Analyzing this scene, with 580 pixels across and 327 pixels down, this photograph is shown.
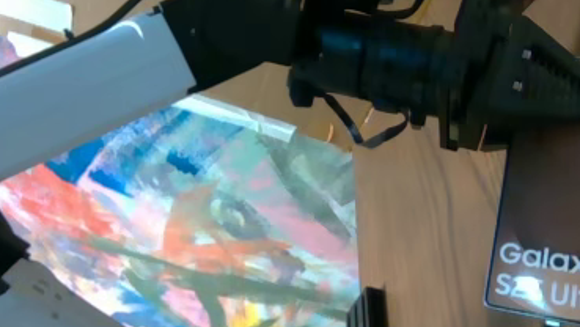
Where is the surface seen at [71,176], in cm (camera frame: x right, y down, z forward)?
(-42.0, 2.7, 103.4)

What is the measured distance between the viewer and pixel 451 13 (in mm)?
619

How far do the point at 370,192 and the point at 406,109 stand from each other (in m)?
0.415

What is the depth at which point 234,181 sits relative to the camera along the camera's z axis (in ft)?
3.289

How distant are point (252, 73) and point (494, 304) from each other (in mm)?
642

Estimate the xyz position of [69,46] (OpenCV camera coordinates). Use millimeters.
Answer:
(-125, -67, 308)

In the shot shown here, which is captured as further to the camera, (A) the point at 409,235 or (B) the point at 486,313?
(A) the point at 409,235

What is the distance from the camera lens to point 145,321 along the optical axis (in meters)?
1.313

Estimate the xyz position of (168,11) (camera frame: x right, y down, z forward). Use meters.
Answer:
(-0.068, -0.087, 0.303)

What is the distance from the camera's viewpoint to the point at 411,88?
31.1 centimetres

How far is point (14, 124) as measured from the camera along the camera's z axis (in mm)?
307

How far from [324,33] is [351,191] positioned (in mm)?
681

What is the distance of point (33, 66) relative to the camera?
304 mm

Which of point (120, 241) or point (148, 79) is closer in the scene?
point (148, 79)

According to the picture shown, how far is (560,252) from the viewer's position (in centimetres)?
26.9

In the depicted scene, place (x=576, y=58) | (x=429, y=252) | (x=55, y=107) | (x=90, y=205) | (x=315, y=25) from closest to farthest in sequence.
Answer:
1. (x=576, y=58)
2. (x=55, y=107)
3. (x=315, y=25)
4. (x=429, y=252)
5. (x=90, y=205)

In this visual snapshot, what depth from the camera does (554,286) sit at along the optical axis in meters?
0.265

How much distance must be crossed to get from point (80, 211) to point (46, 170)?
4.43 inches

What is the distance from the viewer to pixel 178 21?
0.305m

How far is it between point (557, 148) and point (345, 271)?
883 millimetres

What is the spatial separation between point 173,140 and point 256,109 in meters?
0.173

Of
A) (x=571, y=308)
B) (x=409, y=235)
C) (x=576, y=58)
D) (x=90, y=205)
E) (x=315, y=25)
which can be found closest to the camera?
(x=571, y=308)

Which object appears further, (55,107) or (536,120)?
(55,107)
